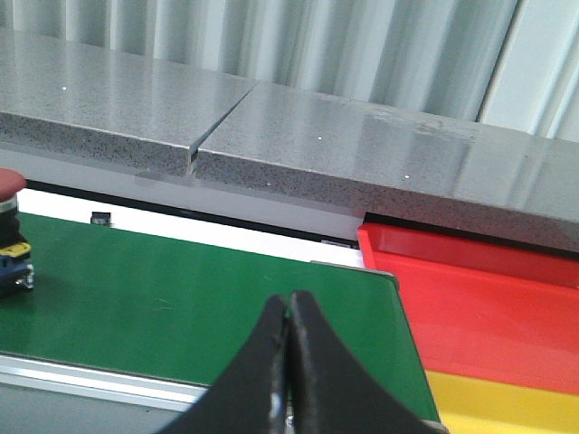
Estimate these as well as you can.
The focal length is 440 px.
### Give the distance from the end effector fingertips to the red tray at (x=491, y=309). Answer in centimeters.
44.0

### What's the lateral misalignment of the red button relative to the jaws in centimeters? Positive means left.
16.1

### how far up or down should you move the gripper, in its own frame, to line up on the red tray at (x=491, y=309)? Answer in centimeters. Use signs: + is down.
20.6

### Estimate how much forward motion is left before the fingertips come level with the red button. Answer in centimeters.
14.6

